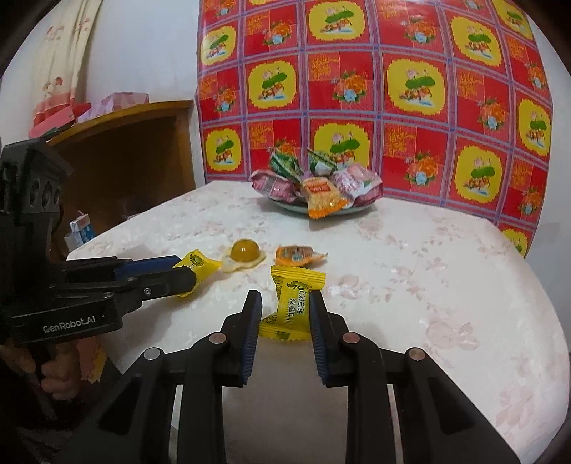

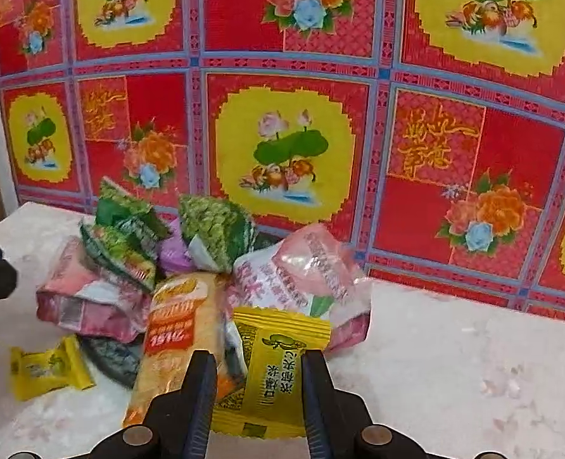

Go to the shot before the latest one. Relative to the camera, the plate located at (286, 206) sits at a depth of 296 mm.
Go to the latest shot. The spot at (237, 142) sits 313 mm from the camera.
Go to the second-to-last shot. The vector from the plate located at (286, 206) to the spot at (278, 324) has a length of 197 mm.
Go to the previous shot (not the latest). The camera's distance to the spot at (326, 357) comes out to 72 mm.
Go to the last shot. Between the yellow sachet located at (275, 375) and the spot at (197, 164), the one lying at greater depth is the spot at (197, 164).
